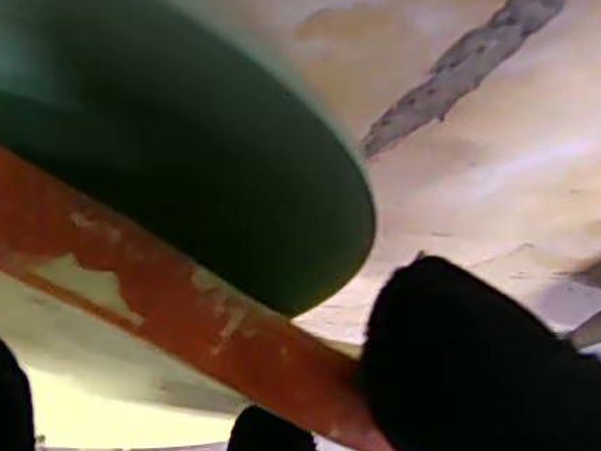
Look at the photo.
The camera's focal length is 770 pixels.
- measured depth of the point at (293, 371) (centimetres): 9.5
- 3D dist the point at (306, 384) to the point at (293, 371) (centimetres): 0.3
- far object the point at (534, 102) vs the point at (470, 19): point at (534, 102)
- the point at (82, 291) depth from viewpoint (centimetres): 8.3
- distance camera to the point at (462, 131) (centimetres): 12.6
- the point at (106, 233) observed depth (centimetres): 8.4
